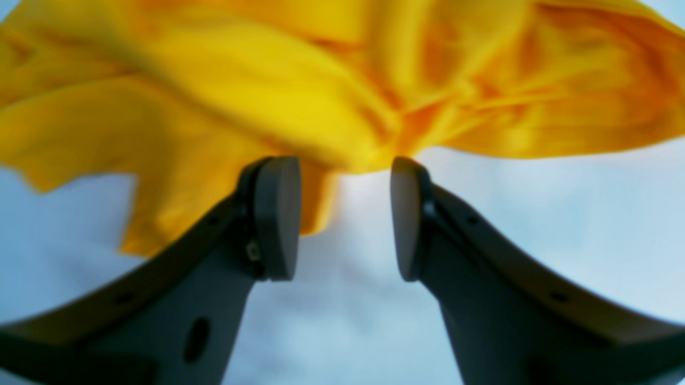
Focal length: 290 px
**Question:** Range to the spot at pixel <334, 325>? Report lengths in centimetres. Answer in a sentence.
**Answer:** Its depth is about 18.9 cm.

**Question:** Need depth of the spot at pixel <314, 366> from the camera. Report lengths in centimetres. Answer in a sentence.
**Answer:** It's roughly 18.8 cm from the lens.

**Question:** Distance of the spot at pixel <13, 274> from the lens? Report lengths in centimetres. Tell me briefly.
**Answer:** Depth: 17.9 cm.

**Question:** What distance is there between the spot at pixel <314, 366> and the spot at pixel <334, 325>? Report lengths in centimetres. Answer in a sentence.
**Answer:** That's roughly 2.9 cm.

